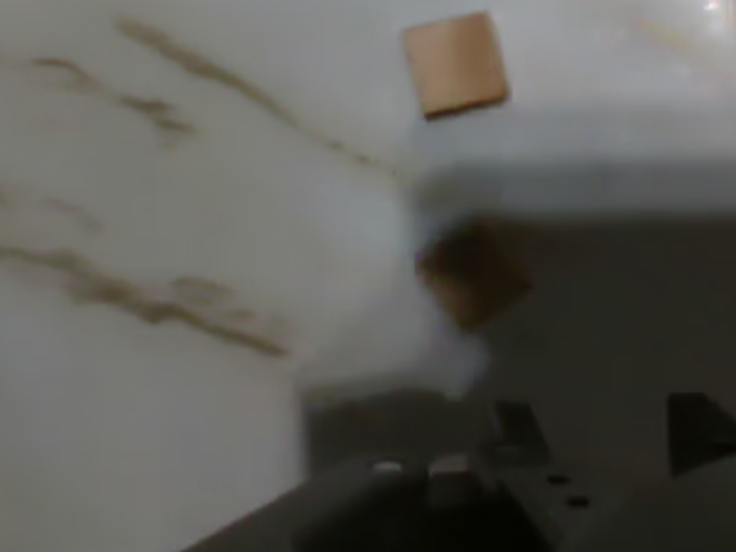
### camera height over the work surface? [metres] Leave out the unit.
0.262

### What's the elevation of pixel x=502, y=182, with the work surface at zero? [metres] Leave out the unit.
0.000

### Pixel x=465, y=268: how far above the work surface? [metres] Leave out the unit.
0.018

